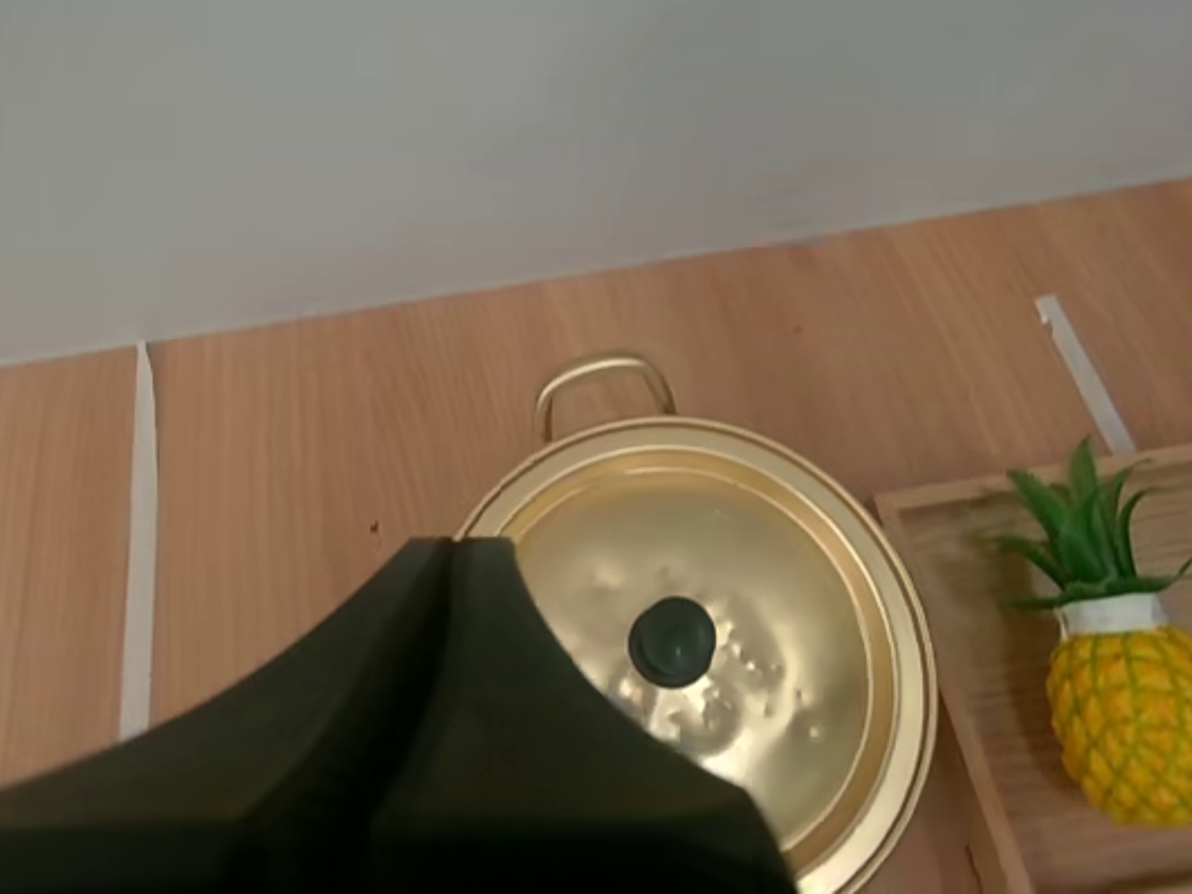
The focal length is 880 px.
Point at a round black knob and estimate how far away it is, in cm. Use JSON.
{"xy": [674, 634], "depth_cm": 28.6}
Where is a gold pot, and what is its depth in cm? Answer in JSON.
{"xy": [703, 569], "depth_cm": 30.8}
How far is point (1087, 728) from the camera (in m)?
0.30
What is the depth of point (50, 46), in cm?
28.5
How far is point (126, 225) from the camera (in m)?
0.37
